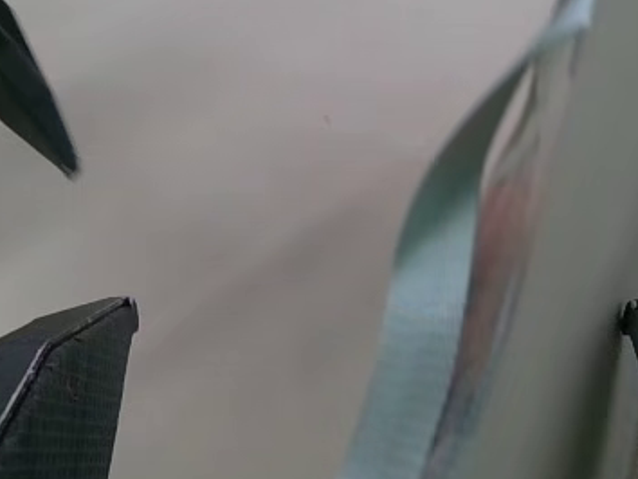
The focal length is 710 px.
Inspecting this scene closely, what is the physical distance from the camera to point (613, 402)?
9.8 centimetres

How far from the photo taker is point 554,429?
0.315 feet

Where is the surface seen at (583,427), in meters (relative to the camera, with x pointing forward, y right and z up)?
(0.096, 0.036, -0.026)

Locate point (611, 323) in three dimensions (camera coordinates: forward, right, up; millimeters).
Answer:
(101, 42, -12)

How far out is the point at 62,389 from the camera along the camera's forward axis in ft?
0.241

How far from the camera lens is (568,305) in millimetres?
100

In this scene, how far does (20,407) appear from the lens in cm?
6.6

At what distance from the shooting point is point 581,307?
10.0 centimetres

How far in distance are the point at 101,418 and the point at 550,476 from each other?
59mm

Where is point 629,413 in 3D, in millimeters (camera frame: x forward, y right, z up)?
(97, 43, -24)

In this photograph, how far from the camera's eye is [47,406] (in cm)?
7.0

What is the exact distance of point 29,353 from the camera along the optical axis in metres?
0.073

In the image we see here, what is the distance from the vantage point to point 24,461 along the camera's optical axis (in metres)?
0.065
